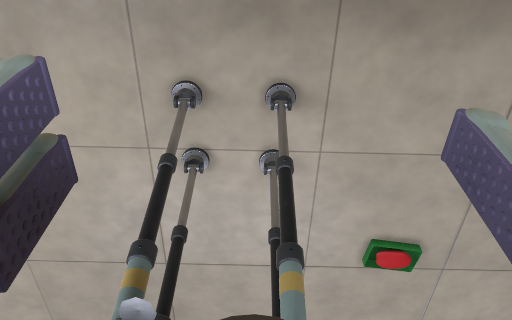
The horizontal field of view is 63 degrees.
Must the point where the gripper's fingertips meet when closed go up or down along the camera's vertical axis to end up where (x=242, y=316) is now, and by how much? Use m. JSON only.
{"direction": "down", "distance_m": 0.020}

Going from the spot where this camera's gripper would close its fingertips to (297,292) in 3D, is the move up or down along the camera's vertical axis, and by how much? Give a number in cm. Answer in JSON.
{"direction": "down", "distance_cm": 23.7}

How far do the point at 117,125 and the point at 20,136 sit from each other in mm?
1371

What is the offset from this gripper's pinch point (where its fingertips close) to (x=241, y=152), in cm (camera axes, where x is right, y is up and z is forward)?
(-5.1, 1.6, 134.1)

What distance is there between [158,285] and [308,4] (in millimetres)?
1369

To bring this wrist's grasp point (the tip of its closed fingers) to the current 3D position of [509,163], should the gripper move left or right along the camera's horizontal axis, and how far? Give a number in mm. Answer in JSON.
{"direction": "right", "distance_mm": 62}

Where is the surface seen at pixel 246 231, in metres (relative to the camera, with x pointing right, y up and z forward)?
(-0.038, -0.289, 1.698)

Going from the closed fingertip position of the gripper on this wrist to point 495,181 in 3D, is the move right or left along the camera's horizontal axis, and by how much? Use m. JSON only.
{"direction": "right", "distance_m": 0.061}

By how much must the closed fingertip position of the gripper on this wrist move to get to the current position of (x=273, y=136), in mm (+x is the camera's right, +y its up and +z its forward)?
(60, 70, 1301)

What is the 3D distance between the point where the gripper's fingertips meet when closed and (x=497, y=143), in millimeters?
67

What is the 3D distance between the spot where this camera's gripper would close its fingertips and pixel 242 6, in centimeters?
113.3

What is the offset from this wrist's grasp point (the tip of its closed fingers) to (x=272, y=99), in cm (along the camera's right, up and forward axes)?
(5.0, 17.5, 115.2)

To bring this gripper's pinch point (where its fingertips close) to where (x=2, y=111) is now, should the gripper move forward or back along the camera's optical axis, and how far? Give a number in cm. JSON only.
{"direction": "back", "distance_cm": 3.1}

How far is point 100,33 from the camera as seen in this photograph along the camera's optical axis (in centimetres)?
123.1

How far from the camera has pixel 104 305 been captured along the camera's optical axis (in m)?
1.990

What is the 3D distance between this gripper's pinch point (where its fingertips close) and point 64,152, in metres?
0.061

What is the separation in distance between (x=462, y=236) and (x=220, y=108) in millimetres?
1118

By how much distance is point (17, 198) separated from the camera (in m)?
0.109

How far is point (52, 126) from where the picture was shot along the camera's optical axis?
1417 millimetres

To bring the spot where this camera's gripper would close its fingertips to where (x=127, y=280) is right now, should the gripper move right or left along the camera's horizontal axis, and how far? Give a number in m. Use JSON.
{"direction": "left", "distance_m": 0.223}
